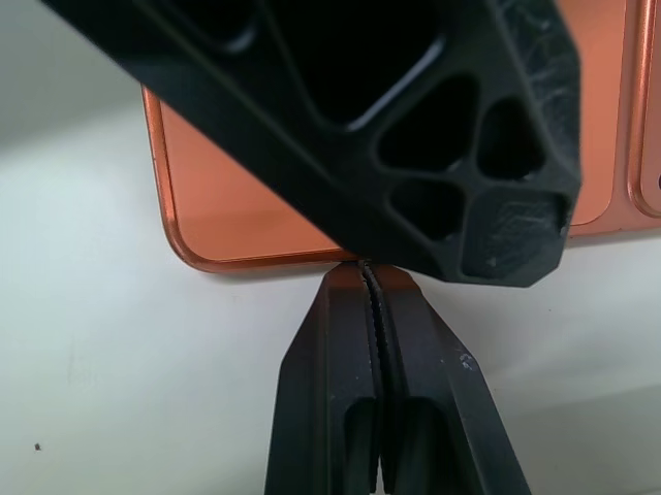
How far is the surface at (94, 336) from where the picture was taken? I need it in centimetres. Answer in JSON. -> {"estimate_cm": 10.2}
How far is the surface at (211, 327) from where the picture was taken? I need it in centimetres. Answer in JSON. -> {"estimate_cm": 10.2}
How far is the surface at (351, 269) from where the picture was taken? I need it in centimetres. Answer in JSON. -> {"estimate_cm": 8.6}
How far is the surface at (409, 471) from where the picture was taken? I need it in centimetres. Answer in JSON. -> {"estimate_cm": 6.1}
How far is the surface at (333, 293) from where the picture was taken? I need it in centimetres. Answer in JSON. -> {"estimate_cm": 7.5}
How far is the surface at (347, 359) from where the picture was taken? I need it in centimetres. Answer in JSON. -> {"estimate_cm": 6.2}
